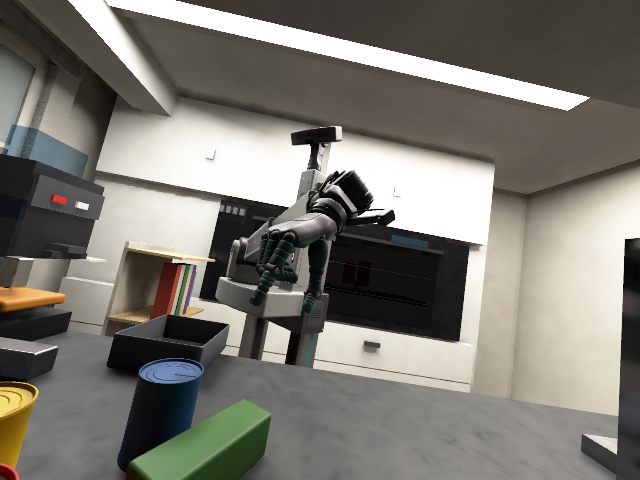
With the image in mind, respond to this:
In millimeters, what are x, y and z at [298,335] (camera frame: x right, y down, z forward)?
(-90, 398, 1027)

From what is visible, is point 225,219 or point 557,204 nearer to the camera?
point 225,219

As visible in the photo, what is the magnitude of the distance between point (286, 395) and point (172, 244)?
2.26 m

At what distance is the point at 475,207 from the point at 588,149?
964 millimetres

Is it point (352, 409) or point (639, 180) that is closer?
point (352, 409)

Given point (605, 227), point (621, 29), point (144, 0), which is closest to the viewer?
point (621, 29)

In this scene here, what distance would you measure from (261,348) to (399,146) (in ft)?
7.19

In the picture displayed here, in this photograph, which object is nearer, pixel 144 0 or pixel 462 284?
pixel 144 0

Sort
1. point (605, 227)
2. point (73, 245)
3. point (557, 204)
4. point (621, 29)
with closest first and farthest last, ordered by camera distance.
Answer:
point (621, 29), point (73, 245), point (605, 227), point (557, 204)

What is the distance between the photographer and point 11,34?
1712mm

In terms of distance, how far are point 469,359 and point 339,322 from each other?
4.097 feet

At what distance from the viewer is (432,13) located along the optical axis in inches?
17.38

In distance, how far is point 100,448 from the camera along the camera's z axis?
0.27 meters

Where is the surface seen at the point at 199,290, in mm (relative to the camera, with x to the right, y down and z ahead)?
(-1104, 463, 2259)

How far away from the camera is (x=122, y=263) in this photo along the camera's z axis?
133.8 cm

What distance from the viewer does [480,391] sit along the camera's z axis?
290.5cm

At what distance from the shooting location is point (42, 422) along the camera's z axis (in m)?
0.29

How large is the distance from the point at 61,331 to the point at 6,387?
436mm

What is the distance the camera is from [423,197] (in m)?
2.42

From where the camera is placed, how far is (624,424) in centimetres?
22.2

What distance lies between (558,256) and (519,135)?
1492mm

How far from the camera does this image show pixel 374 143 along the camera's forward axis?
7.999ft

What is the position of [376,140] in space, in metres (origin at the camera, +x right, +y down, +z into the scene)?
(0.560, -0.986, 2.443)
